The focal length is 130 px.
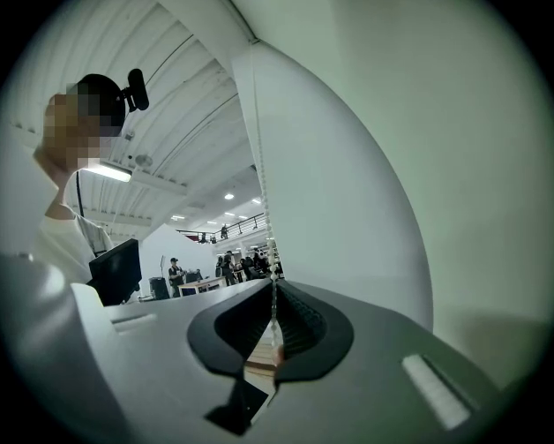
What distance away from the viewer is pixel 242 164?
1.729 metres

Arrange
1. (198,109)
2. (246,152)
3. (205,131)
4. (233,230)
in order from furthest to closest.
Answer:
1. (233,230)
2. (246,152)
3. (205,131)
4. (198,109)

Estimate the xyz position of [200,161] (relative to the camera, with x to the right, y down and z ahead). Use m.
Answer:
(-1.083, -0.847, 1.641)

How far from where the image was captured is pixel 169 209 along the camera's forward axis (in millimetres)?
2146

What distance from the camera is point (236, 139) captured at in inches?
58.65

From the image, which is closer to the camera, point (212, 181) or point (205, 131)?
point (205, 131)

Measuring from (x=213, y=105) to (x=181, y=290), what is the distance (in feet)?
11.944

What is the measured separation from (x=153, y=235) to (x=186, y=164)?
2.950m

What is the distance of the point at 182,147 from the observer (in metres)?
1.313

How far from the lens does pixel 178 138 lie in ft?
3.841

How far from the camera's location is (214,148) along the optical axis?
4.973 ft

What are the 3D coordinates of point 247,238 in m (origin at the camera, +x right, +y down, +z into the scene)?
(-0.988, 0.562, 4.374)

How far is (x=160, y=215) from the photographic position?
2253 mm

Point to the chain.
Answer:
(272, 248)

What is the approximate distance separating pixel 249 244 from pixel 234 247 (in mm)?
538

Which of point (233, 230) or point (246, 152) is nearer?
point (246, 152)

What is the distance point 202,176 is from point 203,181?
0.093 metres

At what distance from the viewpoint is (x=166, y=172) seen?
155.4cm
